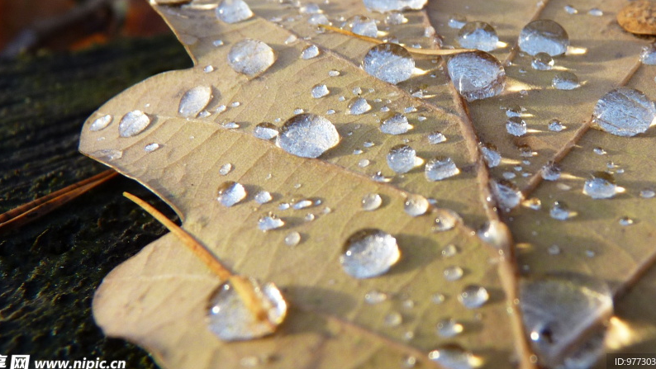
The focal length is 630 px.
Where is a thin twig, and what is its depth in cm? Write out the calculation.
Position in the image: (208, 260)
Edge pixels: (124, 192), (268, 314)
Span in the image = sqrt((268 - 124)**2 + (314 - 192)**2) = 189 px
Physical span ~ 1.7 cm
Distance from the camera = focal length * physical span / span in the image = 630 * 1.7 / 189 = 5.7 cm
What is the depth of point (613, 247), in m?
0.057
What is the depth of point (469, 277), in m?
0.055
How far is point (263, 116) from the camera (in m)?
0.075
